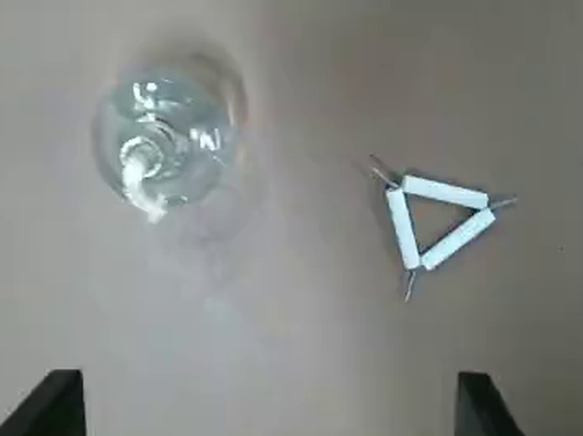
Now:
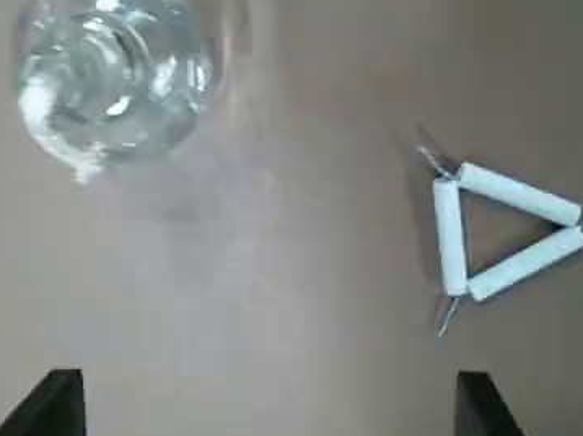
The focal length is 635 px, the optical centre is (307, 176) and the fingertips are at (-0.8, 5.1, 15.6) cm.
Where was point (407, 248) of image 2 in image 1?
[374, 241]
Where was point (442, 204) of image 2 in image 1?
[394, 206]
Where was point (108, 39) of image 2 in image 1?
[163, 126]
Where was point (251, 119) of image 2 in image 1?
[255, 167]
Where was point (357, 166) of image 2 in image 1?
[332, 189]
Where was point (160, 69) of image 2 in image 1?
[196, 141]
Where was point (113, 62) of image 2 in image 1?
[168, 141]
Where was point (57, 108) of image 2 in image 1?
[145, 175]
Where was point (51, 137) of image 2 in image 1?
[137, 195]
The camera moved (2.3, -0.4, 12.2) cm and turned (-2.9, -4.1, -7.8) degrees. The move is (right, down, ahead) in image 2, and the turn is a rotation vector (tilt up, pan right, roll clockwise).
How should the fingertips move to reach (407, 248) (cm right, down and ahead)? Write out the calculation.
Match in image 1: (374, 241)
Lens distortion: small
With the camera's turn undone = (374, 241) rotated by (2.9, 4.1, 7.8) degrees = (413, 221)
Parallax in y = 221 − 248 = -27 px
Pixels from centre = 221 − 176 = 45 px
Depth = (focal length × move down − pixels from centre × move ahead) ÷ parallax = (635 × (-0.4) − 45 × 12.2) ÷ (-27) = (-254 − 549) ÷ (-27) = -803 ÷ (-27) = 29.7 cm
Right of the camera = (x − centre x) × depth ÷ focal length = (407 − 307) × 29.7 ÷ 635 = 4.7 cm
Down from the camera = (y − centre y) × depth ÷ focal length = (248 − 176) × 29.7 ÷ 635 = 3.4 cm
From the fingertips = (right, down, depth) − fingertips = (4.7, 3.4, 29.7) − (-0.8, 5.1, 15.6) = (5.5, -1.7, 14.1) cm
Between the fingers? no
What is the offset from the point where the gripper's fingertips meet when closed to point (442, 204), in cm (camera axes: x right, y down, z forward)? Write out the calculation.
Match in image 1: (394, 206)
Lens distortion: small
With the camera's turn undone = (394, 206) rotated by (2.9, 4.1, 7.8) degrees = (438, 189)
Parallax in y = 189 − 204 = -15 px
Pixels from centre = 189 − 176 = 13 px
Depth = (focal length × move down − pixels from centre × move ahead) ÷ parallax = (635 × (-0.4) − 13 × 12.2) ÷ (-15) = (-254 − 158.6) ÷ (-15) = -412.6 ÷ (-15) = 27.5 cm
Right of the camera = (x − centre x) × depth ÷ focal length = (442 − 307) × 27.5 ÷ 635 = 5.8 cm
Down from the camera = (y − centre y) × depth ÷ focal length = (204 − 176) × 27.5 ÷ 635 = 1.2 cm
From the fingertips = (right, down, depth) − fingertips = (5.8, 1.2, 27.5) − (-0.8, 5.1, 15.6) = (6.6, -3.9, 11.9) cm
Between the fingers? no
